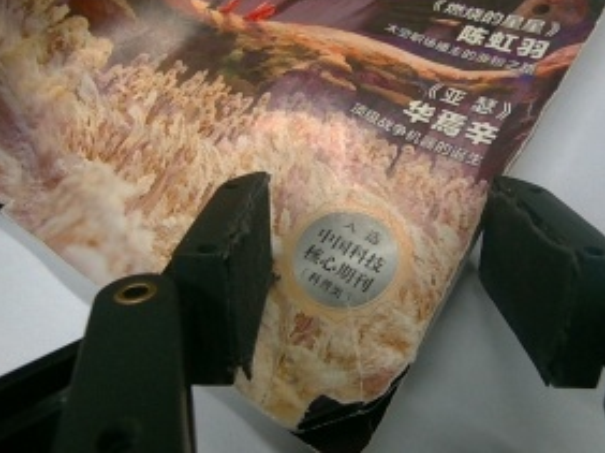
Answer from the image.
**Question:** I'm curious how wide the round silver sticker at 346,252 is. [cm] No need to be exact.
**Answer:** 2 centimetres.

